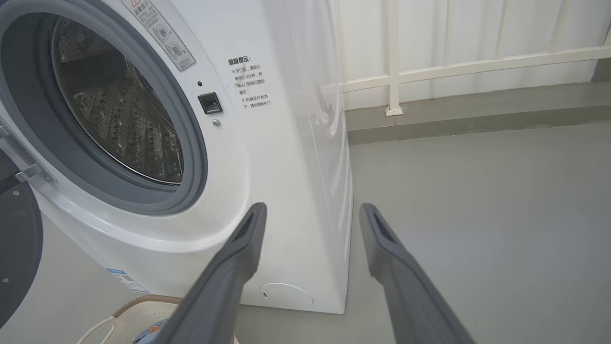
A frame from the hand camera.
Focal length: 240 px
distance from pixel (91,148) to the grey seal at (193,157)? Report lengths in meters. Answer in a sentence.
The real-world distance between pixel (91,148) and the grey seal at (193,157) is approximately 0.279 m.

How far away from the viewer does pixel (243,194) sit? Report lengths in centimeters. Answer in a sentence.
The estimated depth of pixel (243,194) from the camera is 31.2 cm.

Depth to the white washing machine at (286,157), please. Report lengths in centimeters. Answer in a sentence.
The depth of the white washing machine at (286,157) is 25.2 cm.

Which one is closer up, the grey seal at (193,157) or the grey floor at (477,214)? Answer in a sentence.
Of the grey floor at (477,214) and the grey seal at (193,157), the one nearer the lens is the grey seal.

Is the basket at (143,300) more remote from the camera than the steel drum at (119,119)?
no

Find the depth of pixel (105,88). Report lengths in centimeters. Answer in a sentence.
The camera is separated from pixel (105,88) by 51.2 cm.

